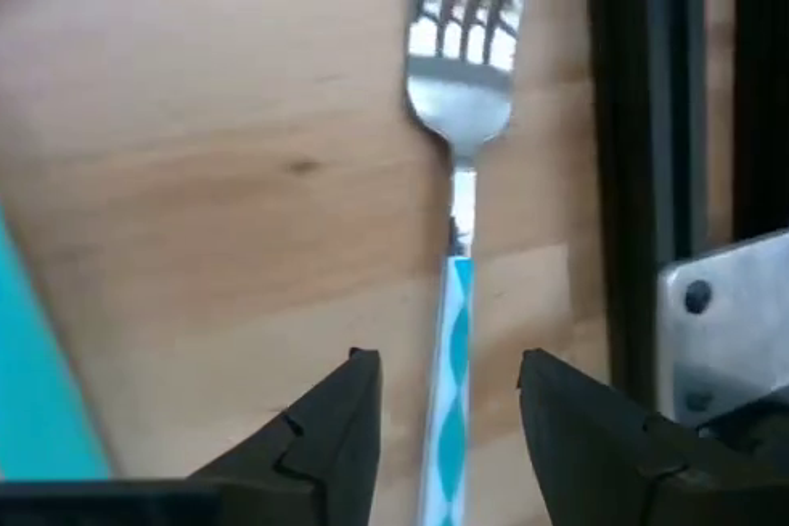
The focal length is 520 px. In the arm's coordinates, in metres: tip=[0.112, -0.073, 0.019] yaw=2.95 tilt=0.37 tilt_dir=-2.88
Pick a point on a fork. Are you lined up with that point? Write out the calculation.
Fork: pixel (449, 322)
Spot straight below the gripper: (410, 334)
Offset right in the picture: about 0.011 m
Offset up in the picture: about 0.003 m
Picture right, in the arm's axes = (cos(yaw), sin(yaw)) = (cos(2.95), sin(2.95)) = (-0.982, 0.190)
Picture up, in the arm's axes = (-sin(yaw), cos(yaw)) = (-0.190, -0.982)
Move = offset right * picture right + offset up * picture up = 0.011 * (-0.982, 0.190) + 0.003 * (-0.190, -0.982) = (-0.011, -0.001) m
New position = tip + move = (0.112, -0.073) + (-0.011, -0.001) = (0.101, -0.074) m
Length of the move = sqrt((-0.011)^2 + (-0.001)^2) = 0.011 m
Lined up (within 0.02 m)? 0.011 < 0.02, so yes
